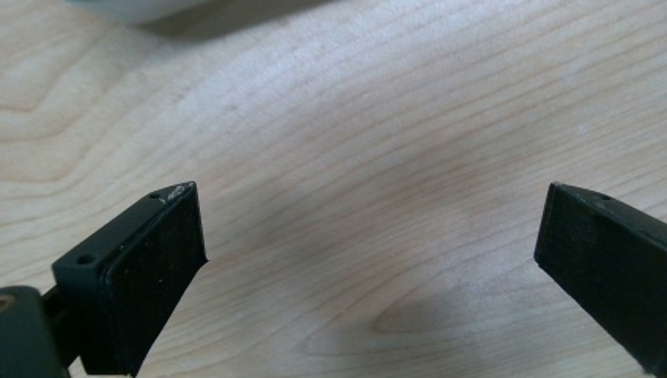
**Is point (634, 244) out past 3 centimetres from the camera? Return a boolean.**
True

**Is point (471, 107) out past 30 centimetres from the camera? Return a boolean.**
False

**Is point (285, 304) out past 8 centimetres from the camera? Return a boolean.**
True

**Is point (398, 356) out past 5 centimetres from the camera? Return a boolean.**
True

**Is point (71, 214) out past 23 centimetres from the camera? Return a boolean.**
False

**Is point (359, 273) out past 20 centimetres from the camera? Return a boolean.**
False

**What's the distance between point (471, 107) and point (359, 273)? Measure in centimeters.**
It's about 6.6 centimetres.

